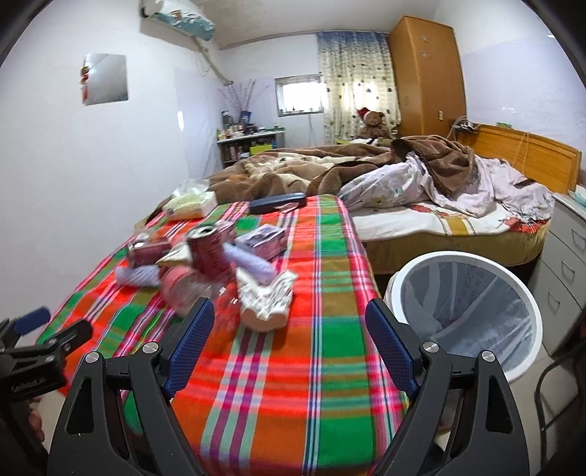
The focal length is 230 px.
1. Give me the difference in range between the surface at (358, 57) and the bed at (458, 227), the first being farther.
Depth difference is 1.31 m.
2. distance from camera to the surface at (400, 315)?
Maybe 0.22 m.
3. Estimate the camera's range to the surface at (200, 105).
Maybe 1.92 m.
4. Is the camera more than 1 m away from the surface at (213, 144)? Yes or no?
Yes.
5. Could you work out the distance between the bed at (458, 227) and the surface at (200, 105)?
Straight line: 2.43 m.
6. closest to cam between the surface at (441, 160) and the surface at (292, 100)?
The surface at (441, 160) is closest.
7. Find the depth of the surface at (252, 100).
2.43 m.
